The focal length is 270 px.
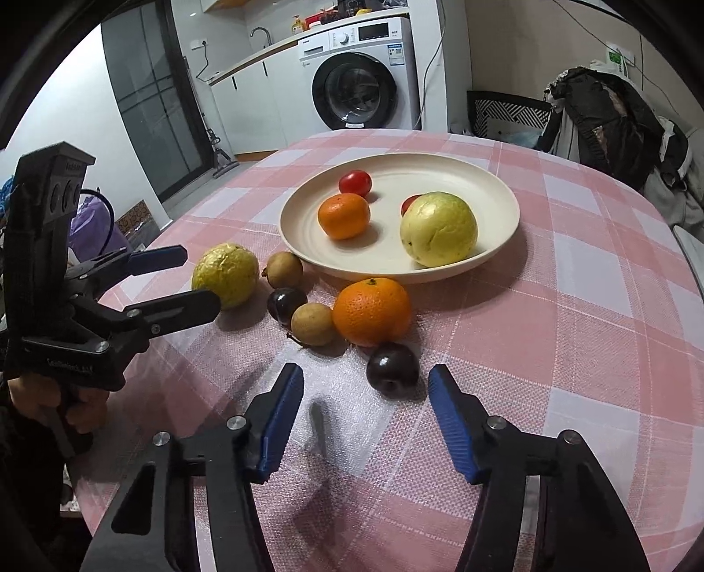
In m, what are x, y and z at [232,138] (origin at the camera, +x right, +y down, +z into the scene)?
(-1.117, -1.411, 1.767)

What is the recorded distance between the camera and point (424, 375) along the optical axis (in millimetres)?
132

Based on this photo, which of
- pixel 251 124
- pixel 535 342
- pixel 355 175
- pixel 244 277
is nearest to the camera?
pixel 535 342

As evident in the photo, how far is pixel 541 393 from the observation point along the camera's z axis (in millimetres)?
112

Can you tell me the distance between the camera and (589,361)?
115 mm

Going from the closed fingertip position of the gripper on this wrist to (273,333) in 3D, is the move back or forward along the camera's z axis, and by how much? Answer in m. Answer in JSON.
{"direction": "forward", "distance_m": 0.035}

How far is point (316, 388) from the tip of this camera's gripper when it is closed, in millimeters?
29

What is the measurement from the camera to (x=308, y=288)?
185mm

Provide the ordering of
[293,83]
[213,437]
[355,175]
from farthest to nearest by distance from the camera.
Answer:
[293,83], [355,175], [213,437]

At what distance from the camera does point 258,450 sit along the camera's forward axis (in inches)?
2.58

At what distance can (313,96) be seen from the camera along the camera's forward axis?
1044 millimetres

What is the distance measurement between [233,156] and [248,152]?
22.8cm

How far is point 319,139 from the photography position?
1.477 ft

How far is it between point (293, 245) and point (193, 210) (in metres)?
0.278

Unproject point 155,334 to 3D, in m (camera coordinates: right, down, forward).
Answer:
(-0.099, 0.014, 0.099)

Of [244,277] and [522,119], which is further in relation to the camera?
[522,119]

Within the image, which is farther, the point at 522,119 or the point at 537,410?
the point at 522,119

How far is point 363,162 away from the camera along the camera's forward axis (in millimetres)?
263

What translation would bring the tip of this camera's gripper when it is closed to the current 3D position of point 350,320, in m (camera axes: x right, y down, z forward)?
(-0.008, -0.029, -0.001)

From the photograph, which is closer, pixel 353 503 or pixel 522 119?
pixel 353 503

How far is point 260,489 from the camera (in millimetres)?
102

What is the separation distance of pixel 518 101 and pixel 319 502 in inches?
67.83

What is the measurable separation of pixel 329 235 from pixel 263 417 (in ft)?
0.496

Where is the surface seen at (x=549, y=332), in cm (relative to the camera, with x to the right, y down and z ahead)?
(11.0, 1.6, 13.3)

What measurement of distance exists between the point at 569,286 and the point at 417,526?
176 millimetres

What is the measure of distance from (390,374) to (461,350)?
4.6 centimetres

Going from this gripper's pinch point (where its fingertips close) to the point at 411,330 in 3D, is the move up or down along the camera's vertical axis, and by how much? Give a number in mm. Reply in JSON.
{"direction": "up", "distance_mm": 23}
